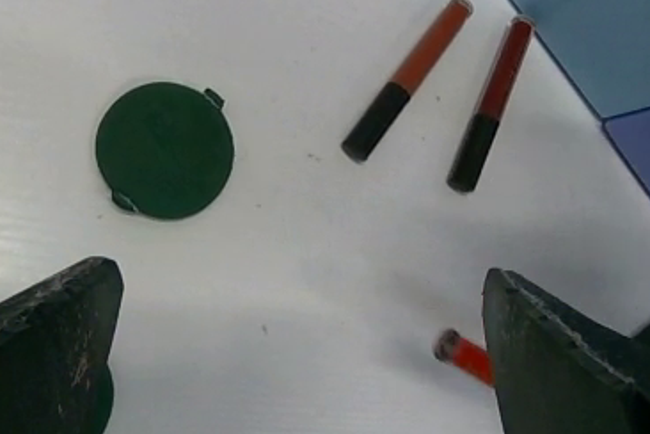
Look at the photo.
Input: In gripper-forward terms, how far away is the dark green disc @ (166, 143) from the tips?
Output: 10.6 centimetres.
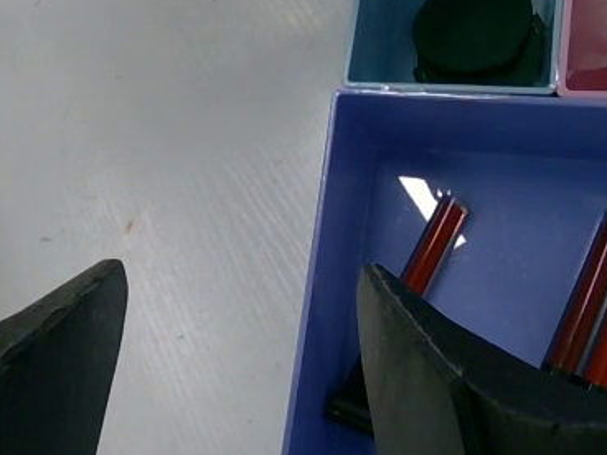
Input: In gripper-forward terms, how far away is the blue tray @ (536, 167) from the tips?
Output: 10.6 centimetres.
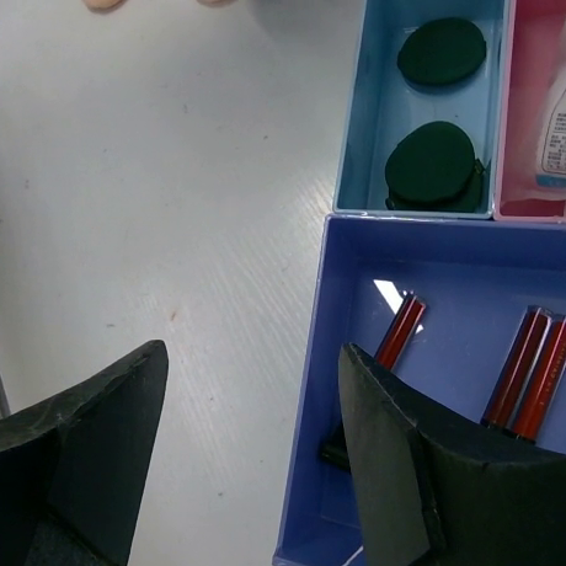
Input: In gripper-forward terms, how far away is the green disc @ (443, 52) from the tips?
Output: 23.0 centimetres.
